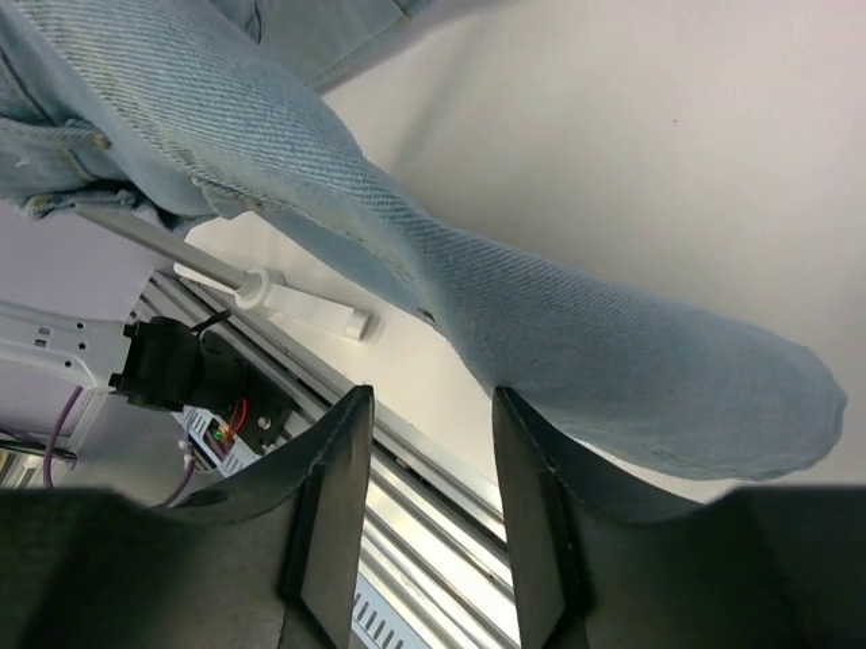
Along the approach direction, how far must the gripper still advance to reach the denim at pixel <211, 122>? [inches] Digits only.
1.6

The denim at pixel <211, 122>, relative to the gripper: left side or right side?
left

